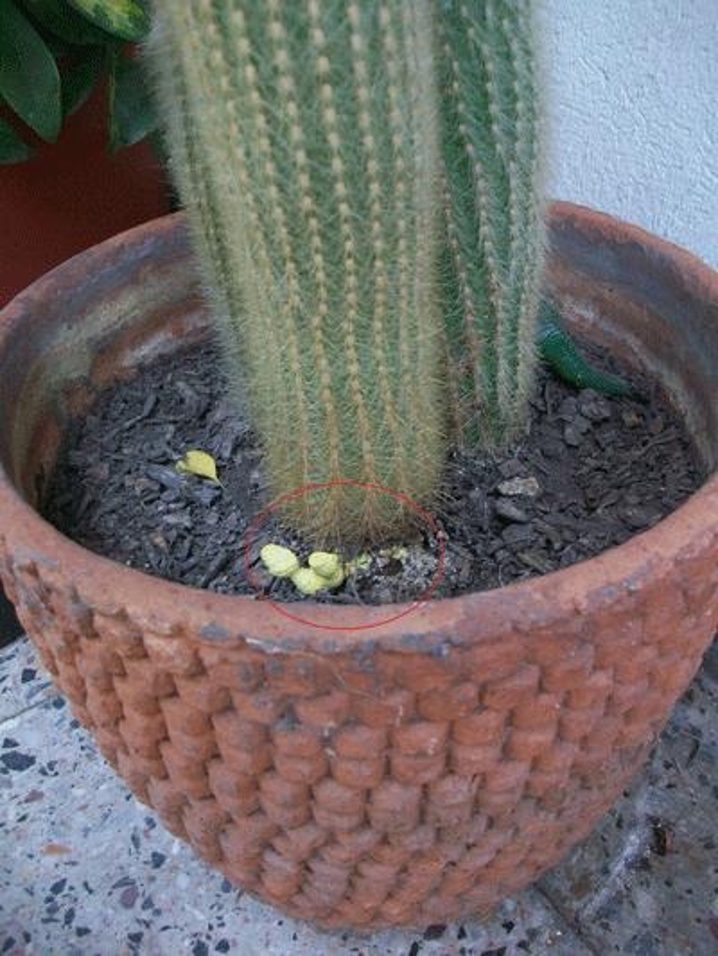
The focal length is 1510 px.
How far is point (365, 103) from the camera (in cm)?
42.4
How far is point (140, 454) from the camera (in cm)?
57.2
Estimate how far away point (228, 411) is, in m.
0.59
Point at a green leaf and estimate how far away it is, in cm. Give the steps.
Position in the image: (130, 103)
Edge pixels: (126, 56), (131, 144)
Size in the image = √((131 − 126)² + (144 − 56)²) = 88 px
True size ≈ 4.0 cm
Depth = focal length × true size / size in the image = 1510 × 4.0 / 88 = 68.6 cm
